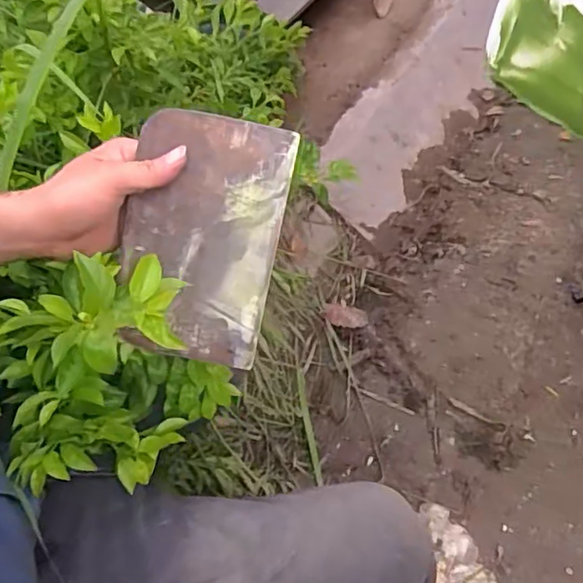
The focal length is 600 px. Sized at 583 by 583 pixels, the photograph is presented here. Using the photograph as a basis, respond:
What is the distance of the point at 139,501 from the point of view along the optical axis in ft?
1.846

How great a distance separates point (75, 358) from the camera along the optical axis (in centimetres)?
39.3

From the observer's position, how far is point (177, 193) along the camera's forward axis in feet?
1.486

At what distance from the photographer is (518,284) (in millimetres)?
1177

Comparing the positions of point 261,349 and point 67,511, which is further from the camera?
point 261,349

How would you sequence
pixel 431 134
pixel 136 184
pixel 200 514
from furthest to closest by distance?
pixel 431 134 → pixel 200 514 → pixel 136 184

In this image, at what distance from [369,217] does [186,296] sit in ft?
2.605

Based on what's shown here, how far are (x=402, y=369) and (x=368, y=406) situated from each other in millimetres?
95

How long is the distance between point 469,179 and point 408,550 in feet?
3.167

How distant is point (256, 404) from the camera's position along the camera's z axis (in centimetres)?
97.3

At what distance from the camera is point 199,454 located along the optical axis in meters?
0.930

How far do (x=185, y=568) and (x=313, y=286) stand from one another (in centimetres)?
68.9

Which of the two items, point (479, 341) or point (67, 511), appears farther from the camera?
point (479, 341)

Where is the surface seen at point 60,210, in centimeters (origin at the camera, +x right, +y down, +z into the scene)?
(-16.3, -5.7, 42.3)

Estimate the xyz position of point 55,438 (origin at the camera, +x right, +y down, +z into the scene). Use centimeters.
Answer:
(-18.8, 11.8, 47.9)

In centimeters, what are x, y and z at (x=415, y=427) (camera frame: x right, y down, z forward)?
(21.2, 23.2, 102.5)

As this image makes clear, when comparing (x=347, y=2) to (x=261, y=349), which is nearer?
(x=261, y=349)

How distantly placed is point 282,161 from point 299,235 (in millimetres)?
689

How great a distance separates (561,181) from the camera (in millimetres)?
1311

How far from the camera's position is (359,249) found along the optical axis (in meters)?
1.187

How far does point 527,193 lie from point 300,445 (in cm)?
74.2

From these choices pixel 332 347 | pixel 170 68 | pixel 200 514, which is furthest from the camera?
pixel 332 347

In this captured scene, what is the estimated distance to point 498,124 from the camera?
55.52 inches
